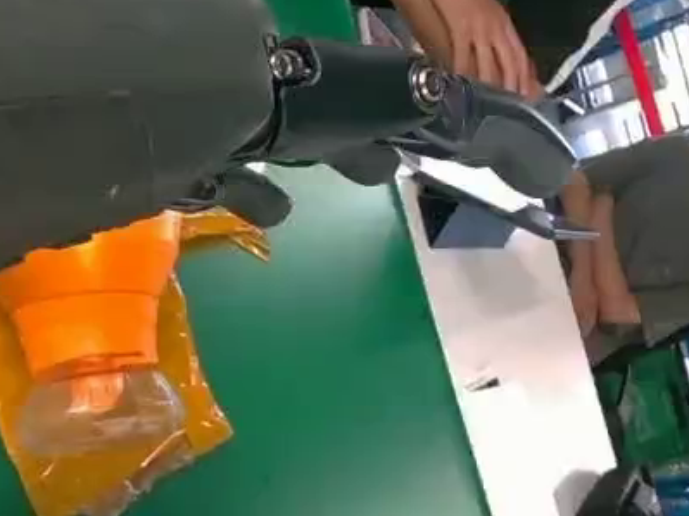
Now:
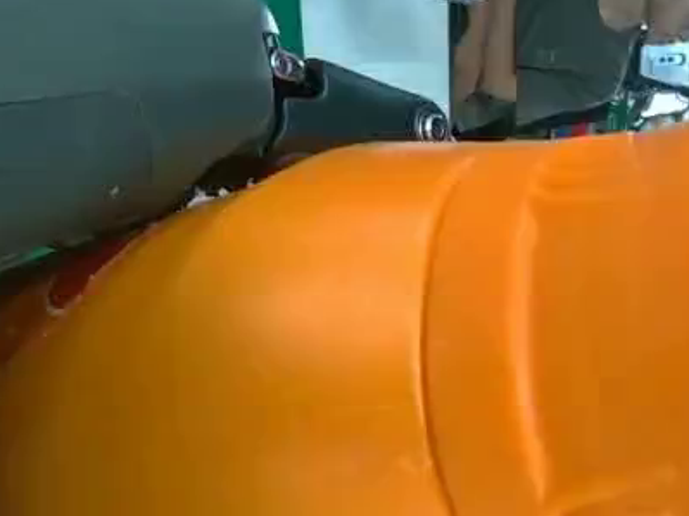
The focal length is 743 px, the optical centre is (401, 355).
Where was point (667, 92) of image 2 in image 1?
out of view
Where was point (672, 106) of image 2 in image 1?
out of view
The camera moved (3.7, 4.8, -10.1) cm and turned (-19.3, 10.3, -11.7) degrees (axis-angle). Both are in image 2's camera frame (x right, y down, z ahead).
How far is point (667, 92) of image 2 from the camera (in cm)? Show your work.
Match in image 1: out of view, so can't triangulate
Depth by eye ≈ 356.3 cm
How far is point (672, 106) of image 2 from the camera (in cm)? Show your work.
Match in image 1: out of view, so can't triangulate
Depth by eye ≈ 359.9 cm
